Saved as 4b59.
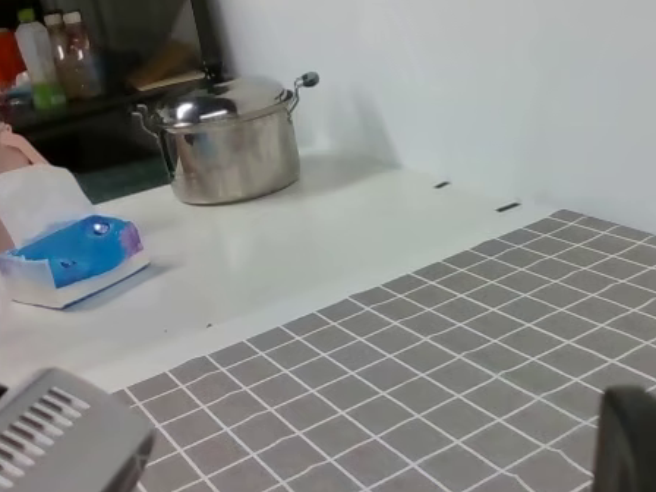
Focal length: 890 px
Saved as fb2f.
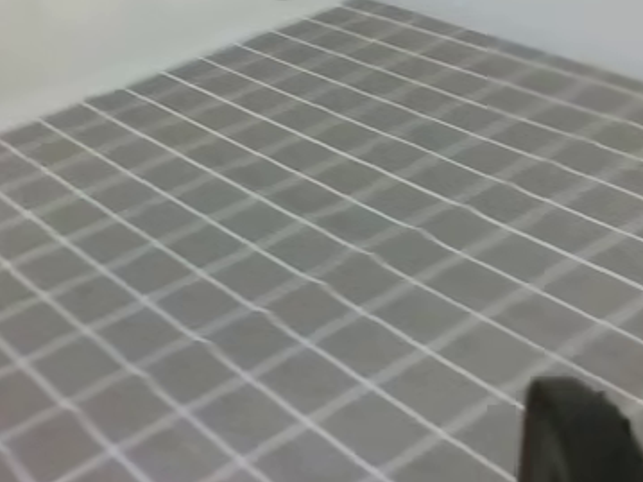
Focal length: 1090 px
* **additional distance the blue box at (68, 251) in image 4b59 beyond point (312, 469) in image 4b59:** 44 centimeters
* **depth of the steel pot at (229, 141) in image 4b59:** 136 centimeters
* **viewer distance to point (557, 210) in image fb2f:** 68 centimeters
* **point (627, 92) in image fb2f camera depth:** 83 centimeters
